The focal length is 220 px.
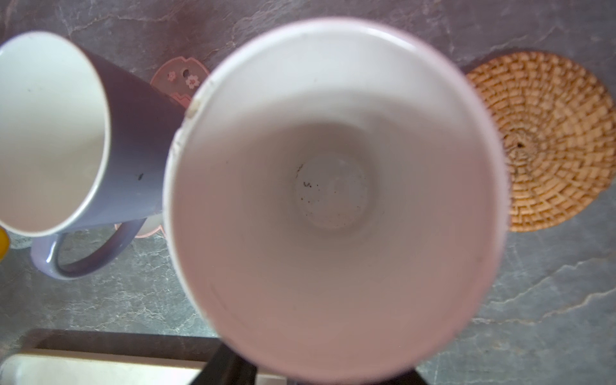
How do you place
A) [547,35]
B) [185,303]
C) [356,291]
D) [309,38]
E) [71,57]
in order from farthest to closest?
[185,303] > [547,35] > [71,57] > [356,291] > [309,38]

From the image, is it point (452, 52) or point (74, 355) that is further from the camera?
point (74, 355)

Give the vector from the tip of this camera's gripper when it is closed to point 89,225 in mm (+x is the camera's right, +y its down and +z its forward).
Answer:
(-106, -34, 10)

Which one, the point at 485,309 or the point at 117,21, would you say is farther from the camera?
the point at 117,21

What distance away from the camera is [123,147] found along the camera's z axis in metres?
0.096

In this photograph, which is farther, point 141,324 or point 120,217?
point 141,324

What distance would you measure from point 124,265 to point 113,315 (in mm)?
47

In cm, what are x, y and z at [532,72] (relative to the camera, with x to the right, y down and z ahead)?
(14.6, -6.9, 13.7)

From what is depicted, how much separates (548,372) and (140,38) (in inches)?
15.52

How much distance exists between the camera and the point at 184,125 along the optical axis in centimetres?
5.7

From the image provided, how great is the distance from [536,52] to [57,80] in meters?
0.286

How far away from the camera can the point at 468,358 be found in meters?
0.151

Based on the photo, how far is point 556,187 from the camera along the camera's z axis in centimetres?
13.7

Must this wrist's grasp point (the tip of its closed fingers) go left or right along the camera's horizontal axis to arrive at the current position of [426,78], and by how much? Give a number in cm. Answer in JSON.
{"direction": "right", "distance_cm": 2.7}

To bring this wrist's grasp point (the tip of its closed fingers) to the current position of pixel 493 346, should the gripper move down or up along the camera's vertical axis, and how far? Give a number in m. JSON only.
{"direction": "down", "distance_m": 0.051}

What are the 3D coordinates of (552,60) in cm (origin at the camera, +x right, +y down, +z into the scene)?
(15.7, -7.5, 13.6)

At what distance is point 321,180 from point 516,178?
0.127 m

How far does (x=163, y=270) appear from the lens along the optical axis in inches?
7.52

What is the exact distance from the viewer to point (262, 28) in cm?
17.3

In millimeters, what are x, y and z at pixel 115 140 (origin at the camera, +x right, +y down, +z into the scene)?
(-81, -19, 93)

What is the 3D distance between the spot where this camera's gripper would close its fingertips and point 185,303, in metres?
0.145

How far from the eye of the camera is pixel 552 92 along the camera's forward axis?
0.446 feet

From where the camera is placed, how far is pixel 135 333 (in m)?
0.197

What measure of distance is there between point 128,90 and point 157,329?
190mm

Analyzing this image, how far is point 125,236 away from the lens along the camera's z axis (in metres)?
0.157

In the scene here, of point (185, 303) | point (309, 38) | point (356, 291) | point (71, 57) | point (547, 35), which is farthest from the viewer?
point (185, 303)

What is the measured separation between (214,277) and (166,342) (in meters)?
0.191
